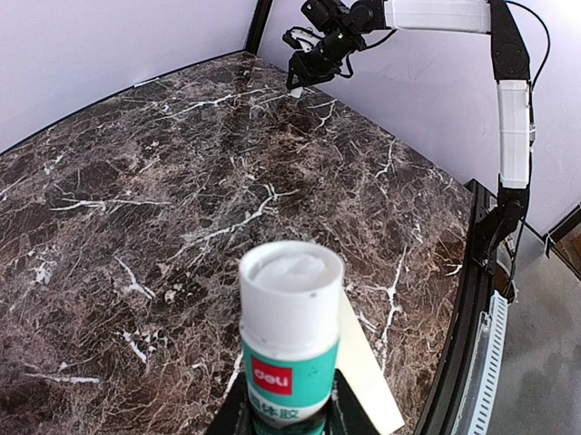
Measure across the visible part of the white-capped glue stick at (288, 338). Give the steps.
Real size: about 2.2 cm
Endpoints: (241, 338), (339, 338)
Size in pixels = 339 - 241 = 98 px
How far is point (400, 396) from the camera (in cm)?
31.7
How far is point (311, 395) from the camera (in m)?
0.068
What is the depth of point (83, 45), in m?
0.401
